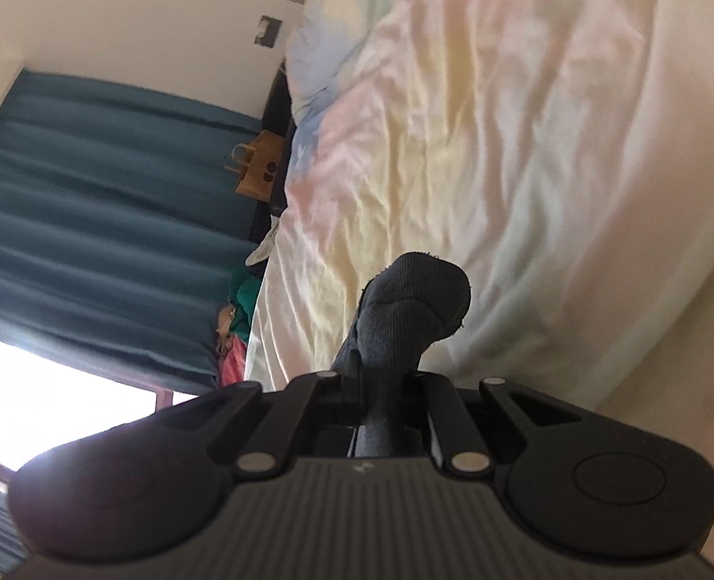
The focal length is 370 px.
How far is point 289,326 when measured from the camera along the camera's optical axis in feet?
1.80

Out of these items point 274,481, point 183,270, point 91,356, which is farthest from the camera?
point 183,270

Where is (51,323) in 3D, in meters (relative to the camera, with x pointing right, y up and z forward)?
(-1.396, -0.176, 1.245)

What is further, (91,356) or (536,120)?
(91,356)

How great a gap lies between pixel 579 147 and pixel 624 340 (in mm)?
89

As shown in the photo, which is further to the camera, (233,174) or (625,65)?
(233,174)

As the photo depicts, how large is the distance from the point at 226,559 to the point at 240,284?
1329mm

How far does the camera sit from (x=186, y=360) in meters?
1.42

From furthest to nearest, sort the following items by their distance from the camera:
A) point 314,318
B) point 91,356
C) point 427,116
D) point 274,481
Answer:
point 91,356, point 314,318, point 427,116, point 274,481

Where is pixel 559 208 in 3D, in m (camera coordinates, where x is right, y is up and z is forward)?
(0.094, 0.037, 0.149)

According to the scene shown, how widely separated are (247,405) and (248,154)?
5.286ft

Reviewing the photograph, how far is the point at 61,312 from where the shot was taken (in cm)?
128.3

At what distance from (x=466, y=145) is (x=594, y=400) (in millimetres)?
178

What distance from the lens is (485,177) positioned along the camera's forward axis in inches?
8.07

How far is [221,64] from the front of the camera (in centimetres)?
135.0

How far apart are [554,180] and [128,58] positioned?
1.95 metres

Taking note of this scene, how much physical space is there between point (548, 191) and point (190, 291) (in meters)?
1.67

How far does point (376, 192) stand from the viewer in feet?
1.24

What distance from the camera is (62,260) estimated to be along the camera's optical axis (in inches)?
52.15

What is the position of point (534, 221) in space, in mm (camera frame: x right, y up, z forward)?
(88, 33, 165)

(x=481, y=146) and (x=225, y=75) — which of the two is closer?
(x=481, y=146)

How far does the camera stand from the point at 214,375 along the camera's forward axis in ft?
4.66

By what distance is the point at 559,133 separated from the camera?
0.490 feet
